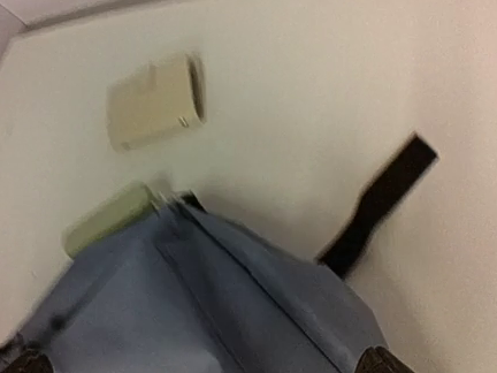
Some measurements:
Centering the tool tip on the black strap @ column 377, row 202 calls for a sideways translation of 12.3 cm to the right.
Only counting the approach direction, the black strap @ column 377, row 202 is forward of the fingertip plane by 17.5 cm.
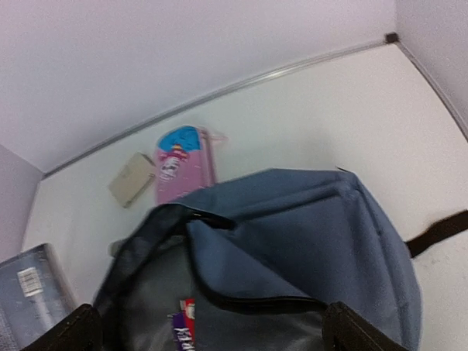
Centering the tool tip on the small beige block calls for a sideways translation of 16.3 cm to the left.
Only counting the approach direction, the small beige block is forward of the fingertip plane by 39.6 cm.
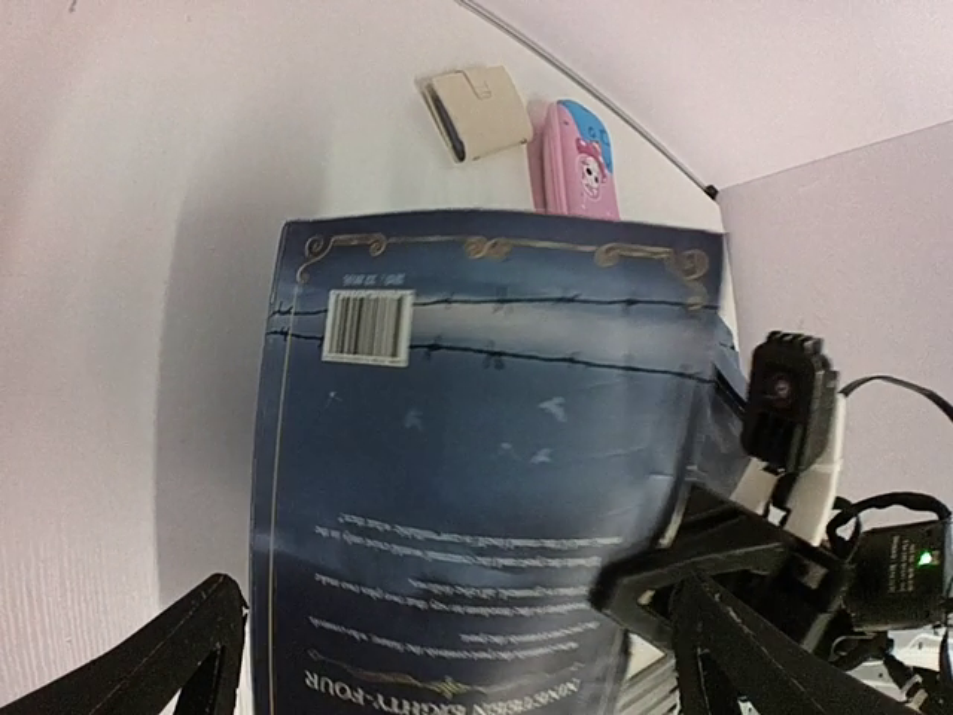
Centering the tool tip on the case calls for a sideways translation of 10.4 cm to the right.
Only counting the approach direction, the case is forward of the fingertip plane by 42.1 cm.
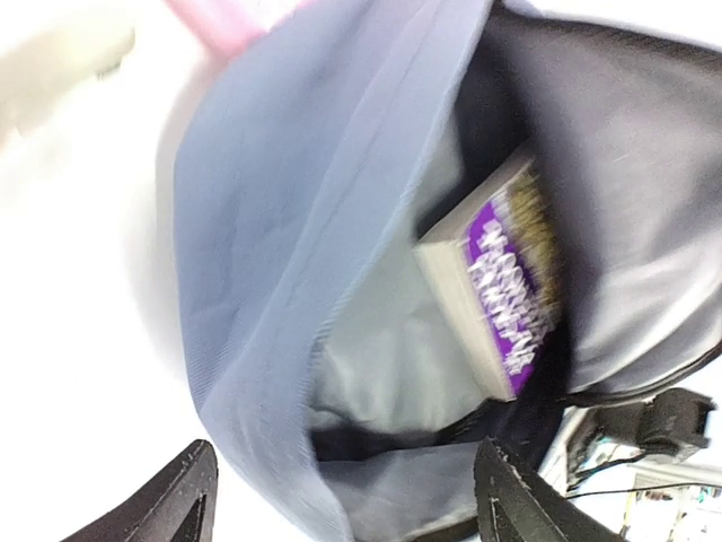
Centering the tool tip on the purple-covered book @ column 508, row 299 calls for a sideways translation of 9.7 cm to the right.
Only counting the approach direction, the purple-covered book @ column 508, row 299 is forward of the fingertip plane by 13.2 cm.
